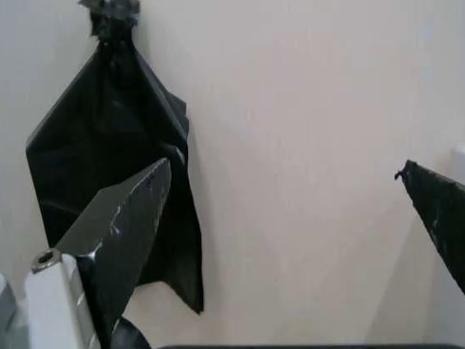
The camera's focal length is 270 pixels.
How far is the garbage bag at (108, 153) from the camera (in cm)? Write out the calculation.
Physical span: about 25.6 cm
Endpoints: (28, 162), (187, 145)
Apparent span = sqrt((187 - 28)^2 + (162 - 145)^2) = 160 px
Distance from the camera = focal length * physical span / apparent span = 270 * 25.6 / 160 = 43.2 cm
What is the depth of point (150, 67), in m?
0.468
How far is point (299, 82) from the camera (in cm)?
48.1
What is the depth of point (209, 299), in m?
0.578
